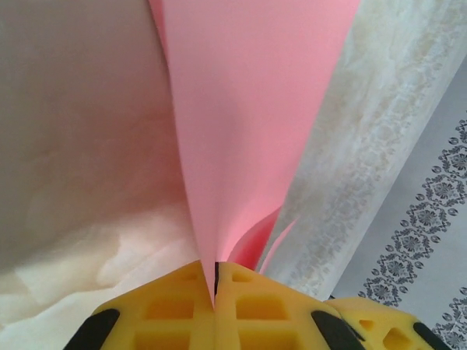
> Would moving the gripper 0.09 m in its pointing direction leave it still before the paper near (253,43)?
No
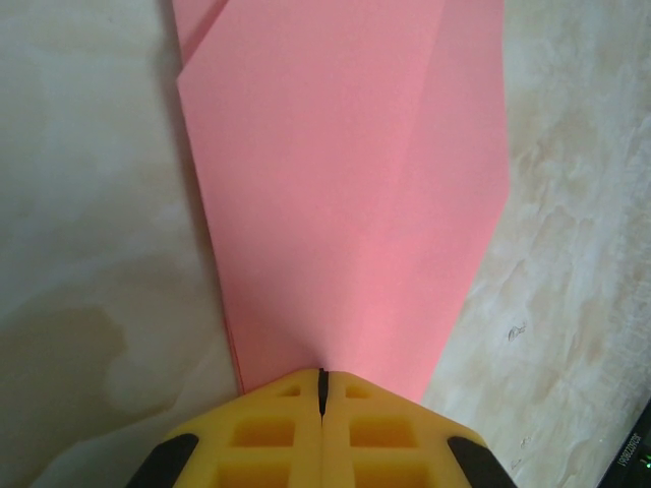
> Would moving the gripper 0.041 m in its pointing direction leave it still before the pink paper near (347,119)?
No
